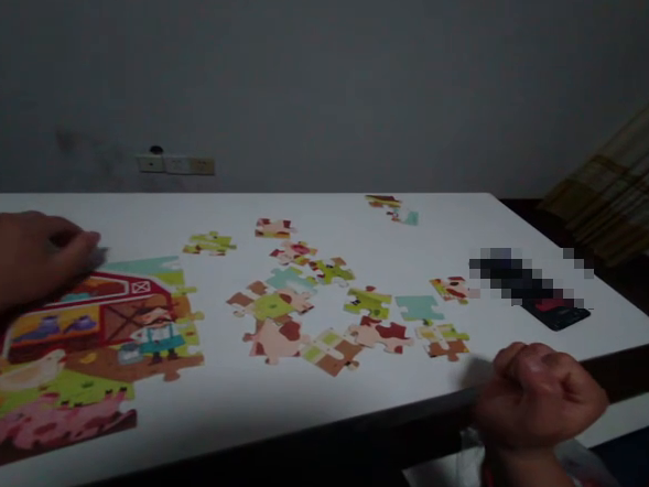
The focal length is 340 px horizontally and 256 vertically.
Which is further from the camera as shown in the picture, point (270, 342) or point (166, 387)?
point (270, 342)

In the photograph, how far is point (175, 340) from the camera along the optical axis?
32.1cm

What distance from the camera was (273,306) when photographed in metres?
0.367

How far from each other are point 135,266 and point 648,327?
65.4cm

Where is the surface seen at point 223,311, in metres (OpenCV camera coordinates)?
(-0.105, 0.095, 0.357)

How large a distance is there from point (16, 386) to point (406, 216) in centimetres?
52.7

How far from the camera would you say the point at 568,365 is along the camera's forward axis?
22.4 centimetres

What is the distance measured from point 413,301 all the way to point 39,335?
0.372 metres

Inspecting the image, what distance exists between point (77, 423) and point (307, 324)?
8.11 inches

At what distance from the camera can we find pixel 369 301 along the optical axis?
0.392m

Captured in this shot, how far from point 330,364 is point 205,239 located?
26.4 centimetres

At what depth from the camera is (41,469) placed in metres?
0.224

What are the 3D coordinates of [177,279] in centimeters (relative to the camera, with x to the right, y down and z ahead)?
(-16.2, 5.5, 38.9)

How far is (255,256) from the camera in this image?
441 millimetres

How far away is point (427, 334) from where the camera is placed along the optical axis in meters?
0.358

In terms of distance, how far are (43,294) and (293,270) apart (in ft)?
0.791

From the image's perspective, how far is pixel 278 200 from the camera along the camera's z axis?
0.573 m

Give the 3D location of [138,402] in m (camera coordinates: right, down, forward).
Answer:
(-0.149, 0.170, 0.270)

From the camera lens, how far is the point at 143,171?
1315mm
